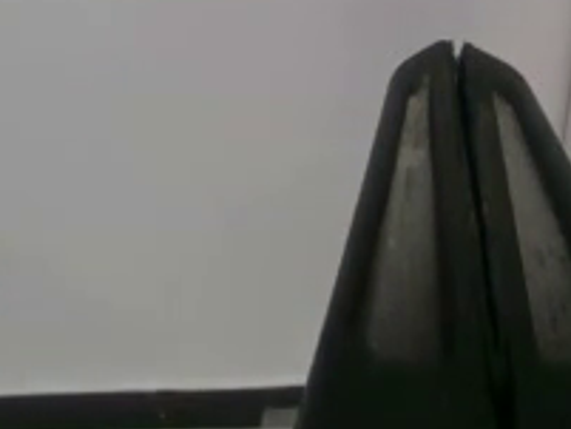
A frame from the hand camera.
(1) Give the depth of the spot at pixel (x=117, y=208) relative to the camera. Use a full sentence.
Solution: The distance from the camera to the spot at pixel (x=117, y=208) is 65.8 cm.
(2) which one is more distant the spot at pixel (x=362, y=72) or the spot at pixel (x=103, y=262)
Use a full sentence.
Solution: Comparing how far the spot at pixel (x=362, y=72) and the spot at pixel (x=103, y=262) are from the camera, the farther is the spot at pixel (x=103, y=262).
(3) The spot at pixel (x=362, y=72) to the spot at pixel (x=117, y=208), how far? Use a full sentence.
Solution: The segment joining the spot at pixel (x=362, y=72) and the spot at pixel (x=117, y=208) has a length of 20.2 cm.
